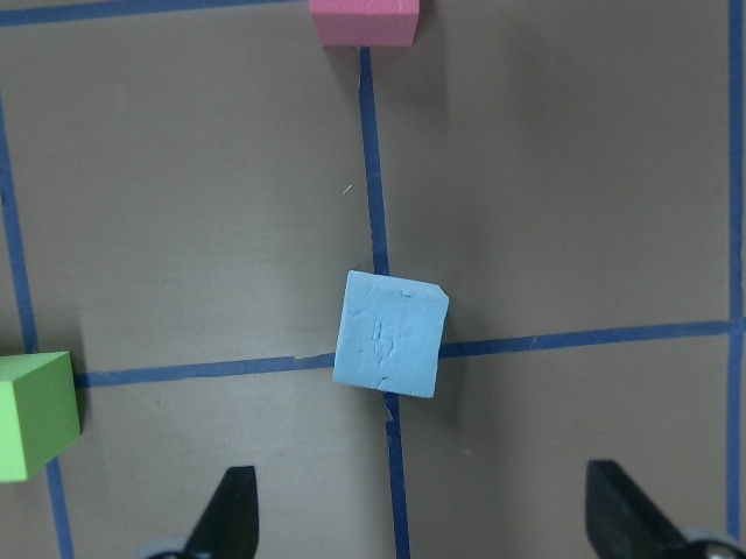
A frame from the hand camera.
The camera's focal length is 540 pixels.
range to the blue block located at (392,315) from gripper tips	14.6 centimetres
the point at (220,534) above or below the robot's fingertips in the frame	below
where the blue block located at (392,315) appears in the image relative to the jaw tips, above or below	above
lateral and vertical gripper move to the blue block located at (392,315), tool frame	0.5 centimetres left / 2.3 centimetres up
